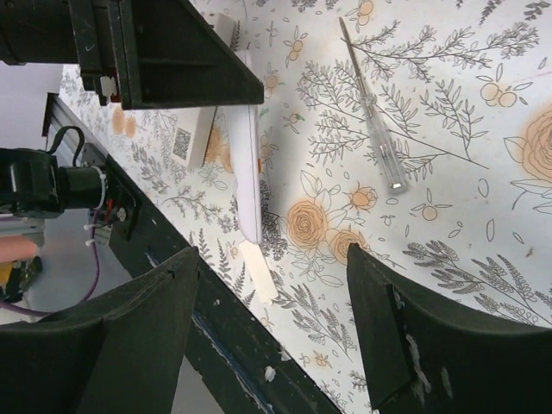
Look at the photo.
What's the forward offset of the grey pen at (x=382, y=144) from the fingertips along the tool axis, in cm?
Something like 10.3 centimeters.

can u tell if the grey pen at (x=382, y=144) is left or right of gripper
Hmm, right.

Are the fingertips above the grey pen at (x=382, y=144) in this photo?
No.

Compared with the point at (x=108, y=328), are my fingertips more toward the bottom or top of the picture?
The fingertips are nearer the top of the picture than the point at (x=108, y=328).

